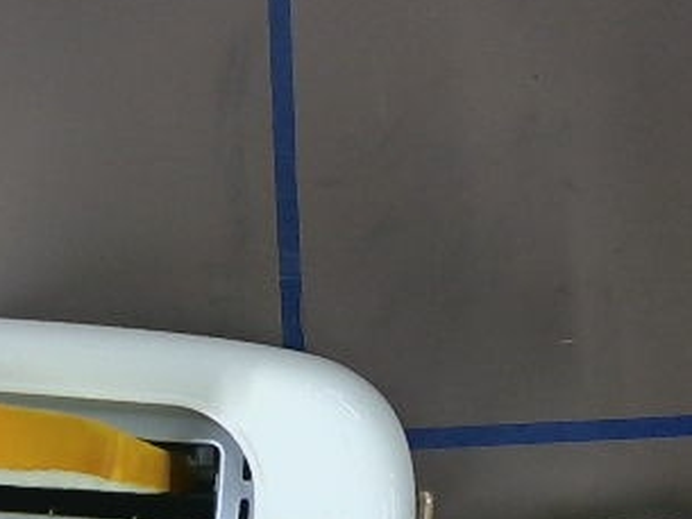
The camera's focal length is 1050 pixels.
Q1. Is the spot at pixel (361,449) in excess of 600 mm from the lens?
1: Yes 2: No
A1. 2: No

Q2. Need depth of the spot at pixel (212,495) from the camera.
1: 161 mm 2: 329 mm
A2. 2: 329 mm

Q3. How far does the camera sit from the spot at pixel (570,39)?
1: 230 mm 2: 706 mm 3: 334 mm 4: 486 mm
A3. 4: 486 mm

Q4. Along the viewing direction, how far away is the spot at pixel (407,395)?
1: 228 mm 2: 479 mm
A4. 2: 479 mm

